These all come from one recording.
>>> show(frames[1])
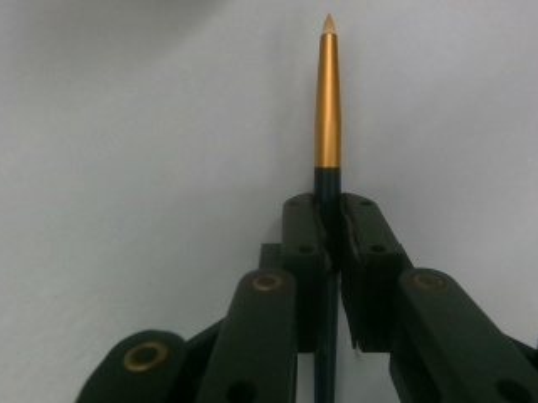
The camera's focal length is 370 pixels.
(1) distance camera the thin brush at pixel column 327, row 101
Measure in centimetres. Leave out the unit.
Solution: 9.8
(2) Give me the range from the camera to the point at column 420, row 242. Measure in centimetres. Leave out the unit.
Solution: 11.7
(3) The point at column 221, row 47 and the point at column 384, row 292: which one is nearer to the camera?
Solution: point at column 384, row 292
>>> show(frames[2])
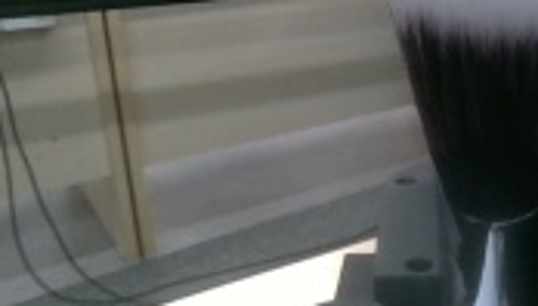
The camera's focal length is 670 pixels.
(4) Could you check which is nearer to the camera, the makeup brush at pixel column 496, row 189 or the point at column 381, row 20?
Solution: makeup brush at pixel column 496, row 189
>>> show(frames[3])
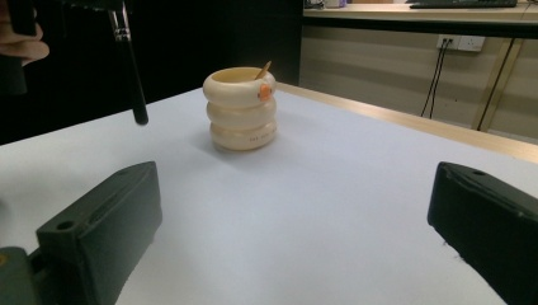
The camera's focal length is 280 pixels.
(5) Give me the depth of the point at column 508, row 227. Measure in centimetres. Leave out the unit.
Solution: 6.4
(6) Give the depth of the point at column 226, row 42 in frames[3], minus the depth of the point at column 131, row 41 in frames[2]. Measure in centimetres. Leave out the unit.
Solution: -34.3
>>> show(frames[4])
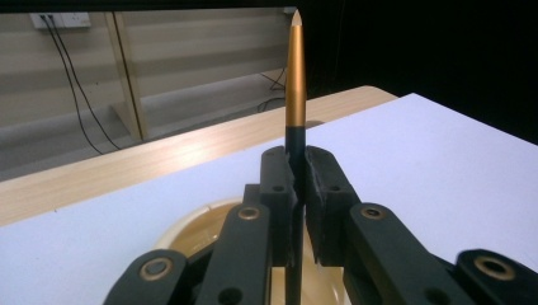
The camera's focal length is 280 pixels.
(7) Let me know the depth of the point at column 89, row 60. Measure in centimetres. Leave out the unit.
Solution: 110.6
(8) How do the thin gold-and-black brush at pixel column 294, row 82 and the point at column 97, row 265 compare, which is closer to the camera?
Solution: thin gold-and-black brush at pixel column 294, row 82
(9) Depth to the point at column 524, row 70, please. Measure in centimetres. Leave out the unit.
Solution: 76.9
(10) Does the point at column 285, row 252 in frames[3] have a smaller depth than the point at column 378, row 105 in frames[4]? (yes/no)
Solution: yes
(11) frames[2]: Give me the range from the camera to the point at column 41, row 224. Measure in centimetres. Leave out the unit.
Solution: 161.1
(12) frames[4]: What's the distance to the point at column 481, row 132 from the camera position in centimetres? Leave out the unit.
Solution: 44.0
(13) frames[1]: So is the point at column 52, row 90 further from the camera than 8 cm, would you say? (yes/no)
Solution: yes
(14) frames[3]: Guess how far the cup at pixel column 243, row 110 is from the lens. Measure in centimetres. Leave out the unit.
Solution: 36.7
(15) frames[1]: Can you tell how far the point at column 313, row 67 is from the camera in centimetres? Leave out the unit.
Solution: 11.2
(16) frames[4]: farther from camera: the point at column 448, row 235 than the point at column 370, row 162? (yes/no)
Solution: no
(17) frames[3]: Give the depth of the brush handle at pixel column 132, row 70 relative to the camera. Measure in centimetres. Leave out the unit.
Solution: 23.3
